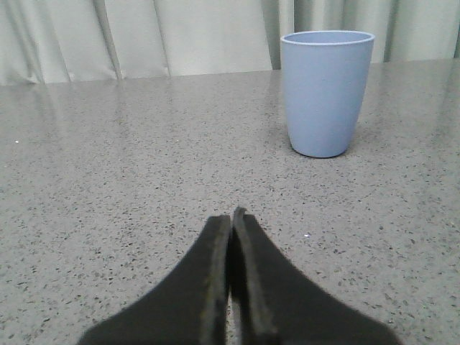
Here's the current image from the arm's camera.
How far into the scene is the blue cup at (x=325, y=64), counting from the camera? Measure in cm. 27.8
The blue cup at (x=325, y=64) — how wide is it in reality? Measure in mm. 67
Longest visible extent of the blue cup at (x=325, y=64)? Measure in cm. 12.0
